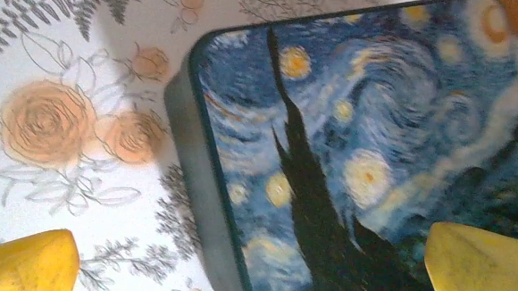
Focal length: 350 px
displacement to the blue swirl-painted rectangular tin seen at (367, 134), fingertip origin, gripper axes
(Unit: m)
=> The fingertips need to go 0.048 metres right, 0.004 metres up and 0.054 metres forward.
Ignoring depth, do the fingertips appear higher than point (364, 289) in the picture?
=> Yes.
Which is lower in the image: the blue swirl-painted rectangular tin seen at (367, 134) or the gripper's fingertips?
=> In the image, the gripper's fingertips appear lower than the blue swirl-painted rectangular tin seen at (367, 134).
